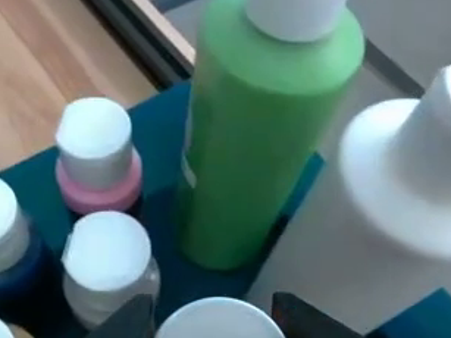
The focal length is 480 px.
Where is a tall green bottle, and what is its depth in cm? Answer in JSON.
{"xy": [265, 124], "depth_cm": 14.5}
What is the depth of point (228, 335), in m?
0.09
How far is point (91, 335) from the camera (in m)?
0.08
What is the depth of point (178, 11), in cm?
154.1
